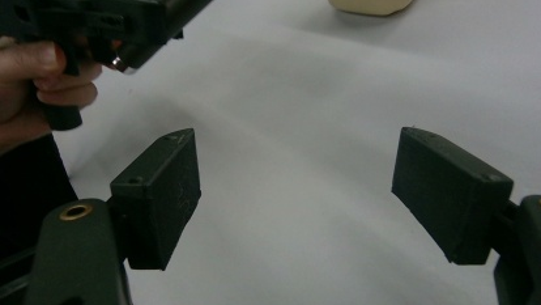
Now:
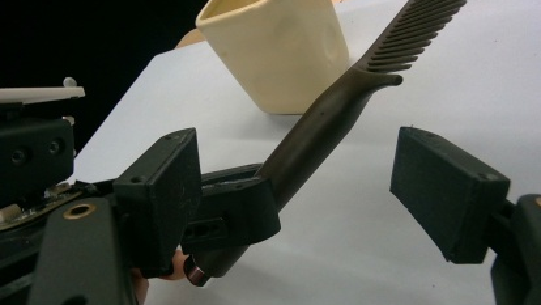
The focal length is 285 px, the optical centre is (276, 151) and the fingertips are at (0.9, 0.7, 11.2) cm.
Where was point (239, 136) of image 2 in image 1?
[299, 27]
